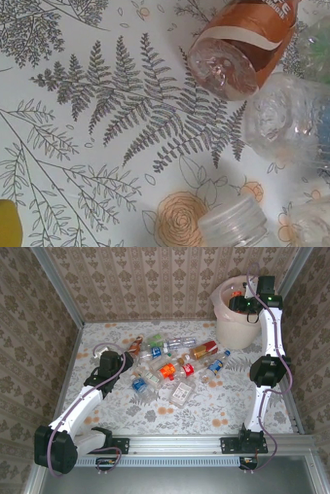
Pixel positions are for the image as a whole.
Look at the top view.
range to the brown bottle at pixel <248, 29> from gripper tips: 17.5 cm
